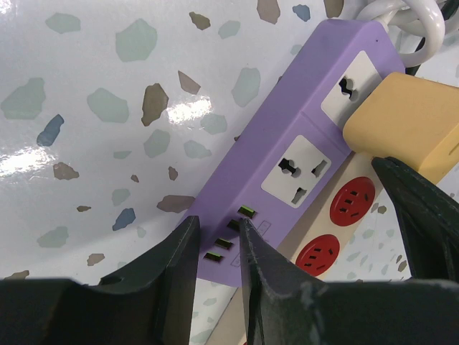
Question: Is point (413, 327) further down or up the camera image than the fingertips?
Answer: down

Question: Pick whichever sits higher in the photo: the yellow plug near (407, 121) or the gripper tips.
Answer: the yellow plug near (407, 121)

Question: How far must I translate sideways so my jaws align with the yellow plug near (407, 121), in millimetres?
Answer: right 82 millimetres

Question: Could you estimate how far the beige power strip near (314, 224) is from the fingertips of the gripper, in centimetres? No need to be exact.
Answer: 6 centimetres

